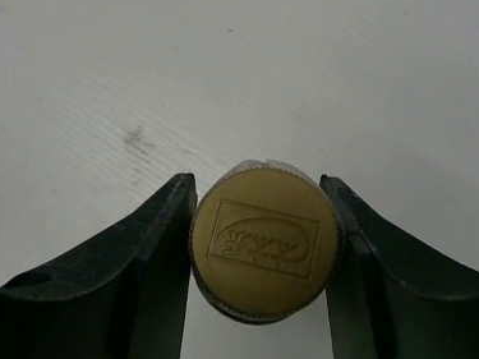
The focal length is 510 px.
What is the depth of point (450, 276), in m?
0.073
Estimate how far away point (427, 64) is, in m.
0.273
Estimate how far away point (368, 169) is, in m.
0.257
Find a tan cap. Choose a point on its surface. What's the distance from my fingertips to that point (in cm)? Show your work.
Where the fingertips would meet: at (256, 186), depth ≈ 14.9 cm
Tan cap: at (265, 233), depth ≈ 9.4 cm
Ahead = object depth - fingertip depth = 9.4 - 14.9 = -5.5 cm
Right of the fingertips ≈ 0.2 cm
Down from the fingertips ≈ 0.1 cm
Straight-line distance = √(ahead² + right² + down²) = √((-5.5)² + 0.2² + 0.1²) = 5.5 cm
